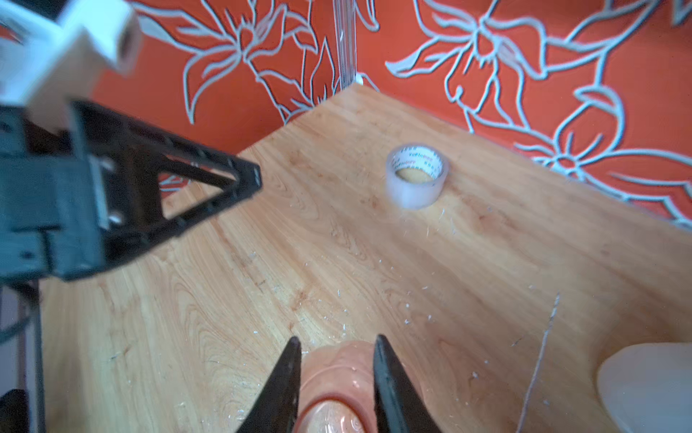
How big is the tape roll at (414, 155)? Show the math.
True size: about 10.4 cm
Opposite edges: (417, 143), (417, 208)
Size in the image = 208 - 143 = 65 px
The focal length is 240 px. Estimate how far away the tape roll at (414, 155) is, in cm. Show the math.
Depth = focal length * true size / size in the image = 240 * 10.4 / 65 = 38.4 cm
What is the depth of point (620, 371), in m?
0.242
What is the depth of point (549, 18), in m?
0.333
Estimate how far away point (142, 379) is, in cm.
28.4
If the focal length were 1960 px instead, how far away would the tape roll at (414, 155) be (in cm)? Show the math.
Depth = focal length * true size / size in the image = 1960 * 10.4 / 65 = 313.6 cm
